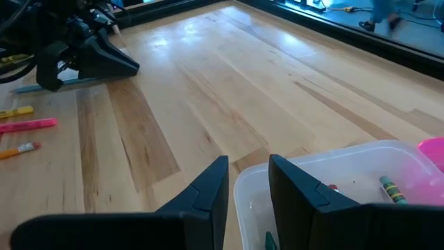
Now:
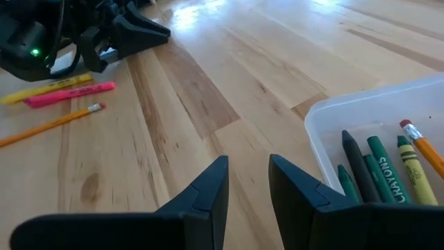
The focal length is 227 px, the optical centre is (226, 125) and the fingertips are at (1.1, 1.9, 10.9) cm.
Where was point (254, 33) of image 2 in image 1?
[209, 77]
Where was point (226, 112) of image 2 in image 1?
[167, 163]
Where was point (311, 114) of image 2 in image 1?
[241, 178]
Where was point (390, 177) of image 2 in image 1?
out of view
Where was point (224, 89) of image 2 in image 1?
[170, 136]
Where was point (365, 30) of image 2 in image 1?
[310, 84]
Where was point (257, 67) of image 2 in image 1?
[207, 114]
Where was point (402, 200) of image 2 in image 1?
out of view
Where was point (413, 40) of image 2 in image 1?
[349, 99]
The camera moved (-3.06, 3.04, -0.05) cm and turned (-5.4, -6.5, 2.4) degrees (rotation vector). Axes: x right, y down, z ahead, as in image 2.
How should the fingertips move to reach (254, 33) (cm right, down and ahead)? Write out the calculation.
Same point in image 1: (209, 77)
Lens distortion: small
Without the rotation = (209, 77) rotated by (5.4, 6.5, -2.4) degrees = (232, 55)
Parallax in x = 232 - 254 = -22 px
Pixels from centre = 232 - 226 = 6 px
Depth = (focal length · move right - pixels from centre · move ahead) / parallax = (227 · (-3.06) - 6 · (-0.05)) / (-22) = (-694.62 - (-0.3)) / (-22) = -694.32 / (-22) = 31.6 cm
Right of the camera = (x - centre x) · depth / focal length = (254 - 226) · 31.6 / 227 = 3.9 cm
Down from the camera = (y - centre y) · depth / focal length = (33 - 125) · 31.6 / 227 = -12.8 cm
Offset = (right, down, depth) - fingertips = (3.9, -12.8, 31.6) - (1.1, 1.9, 10.9) = (2.8, -14.7, 20.7) cm
Would closing now pinch that exact spot? no
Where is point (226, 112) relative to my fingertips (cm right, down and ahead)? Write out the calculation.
Same point in image 1: (167, 163)
Lens distortion: small
Without the rotation = (167, 163) rotated by (5.4, 6.5, -2.4) degrees = (195, 142)
Parallax in x = 195 - 226 = -31 px
Pixels from centre = 195 - 226 = -31 px
Depth = (focal length · move right - pixels from centre · move ahead) / parallax = (227 · (-3.06) - (-31) · (-0.05)) / (-31) = (-694.62 - 1.55) / (-31) = -696.17 / (-31) = 22.5 cm
Right of the camera = (x - centre x) · depth / focal length = (226 - 226) · 22.5 / 227 = 0.0 cm
Down from the camera = (y - centre y) · depth / focal length = (112 - 125) · 22.5 / 227 = -1.3 cm
Offset = (right, down, depth) - fingertips = (0.0, -1.3, 22.5) - (1.1, 1.9, 10.9) = (-1.1, -3.2, 11.6) cm
Would closing now pinch that exact spot? no
